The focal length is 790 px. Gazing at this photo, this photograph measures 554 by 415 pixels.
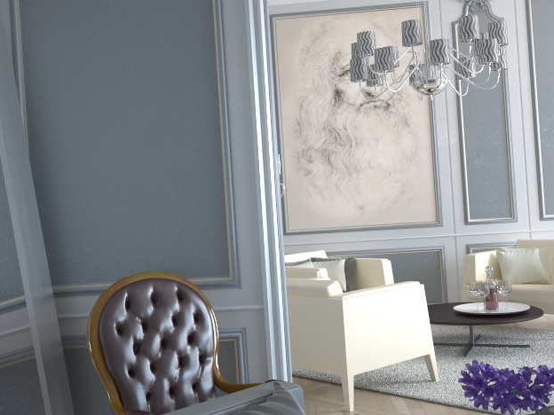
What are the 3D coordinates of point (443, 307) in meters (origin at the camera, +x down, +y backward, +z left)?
(0.68, -5.51, -1.13)

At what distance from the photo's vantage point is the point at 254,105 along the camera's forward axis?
291 cm

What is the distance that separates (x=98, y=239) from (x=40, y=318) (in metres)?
0.39

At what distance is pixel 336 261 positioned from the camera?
19.7 feet

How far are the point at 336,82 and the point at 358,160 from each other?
0.66 metres

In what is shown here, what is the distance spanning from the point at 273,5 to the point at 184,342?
441cm

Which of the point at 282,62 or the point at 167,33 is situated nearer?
the point at 167,33

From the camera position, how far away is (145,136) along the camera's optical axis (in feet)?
9.63

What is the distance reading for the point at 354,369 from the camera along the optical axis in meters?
3.94

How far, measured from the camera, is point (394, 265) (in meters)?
6.55

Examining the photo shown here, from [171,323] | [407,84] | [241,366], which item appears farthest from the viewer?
[407,84]

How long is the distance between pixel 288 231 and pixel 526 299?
194 centimetres

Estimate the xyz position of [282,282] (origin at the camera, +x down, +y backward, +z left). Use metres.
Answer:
(0.29, -3.02, -0.02)

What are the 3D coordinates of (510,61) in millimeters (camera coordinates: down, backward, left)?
(-1180, -6501, -1872)

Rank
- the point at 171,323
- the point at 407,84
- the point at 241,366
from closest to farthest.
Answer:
the point at 171,323 → the point at 241,366 → the point at 407,84

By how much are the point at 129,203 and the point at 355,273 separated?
3.37 meters

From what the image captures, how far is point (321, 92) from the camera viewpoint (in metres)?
6.55

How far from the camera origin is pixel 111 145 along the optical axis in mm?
2939

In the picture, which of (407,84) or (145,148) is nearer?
(145,148)

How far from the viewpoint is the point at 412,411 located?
3.86 m

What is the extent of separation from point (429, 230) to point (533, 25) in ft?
6.07

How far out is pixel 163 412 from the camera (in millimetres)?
2601

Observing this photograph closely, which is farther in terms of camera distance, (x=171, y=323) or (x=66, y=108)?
(x=66, y=108)
